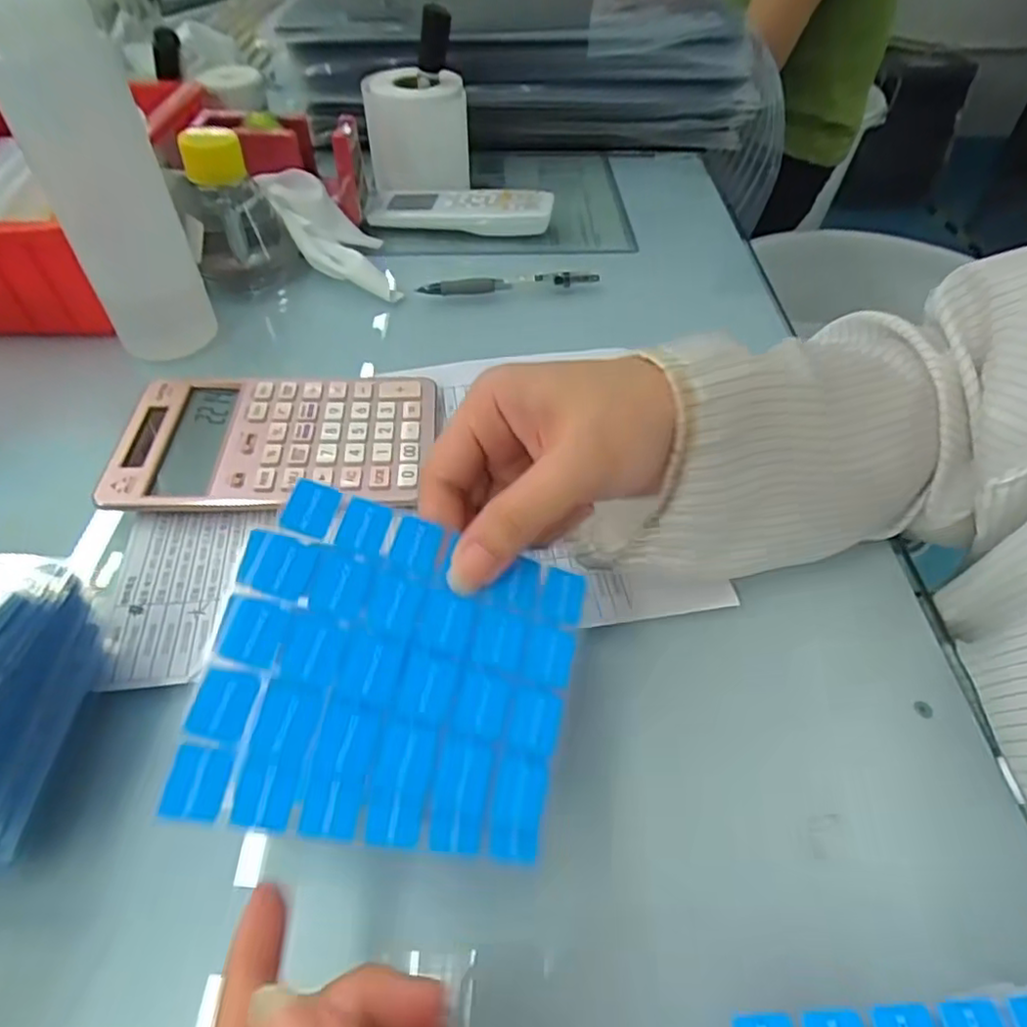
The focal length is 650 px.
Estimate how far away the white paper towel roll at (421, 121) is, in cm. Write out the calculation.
Edges: (415, 67), (415, 191)
Actual size across the line of sight ≈ 11.7 cm
Size in the image = 191 − 67 = 124 px
Depth = focal length × actual size / size in the image = 650 × 11.7 / 124 = 61.3 cm
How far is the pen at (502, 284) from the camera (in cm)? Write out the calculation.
Edges: (415, 290), (600, 278)
Actual size across the line of sight ≈ 14.5 cm
Size in the image = √((600 − 415)² + (290 − 278)²) = 185 px
Depth = focal length × actual size / size in the image = 650 × 14.5 / 185 = 50.9 cm
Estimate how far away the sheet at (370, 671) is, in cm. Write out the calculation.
Edges: (212, 644), (562, 714)
Actual size across the line of sight ≈ 11.8 cm
Size in the image = √((562 − 212)² + (714 − 644)²) = 357 px
Depth = focal length × actual size / size in the image = 650 × 11.8 / 357 = 21.5 cm
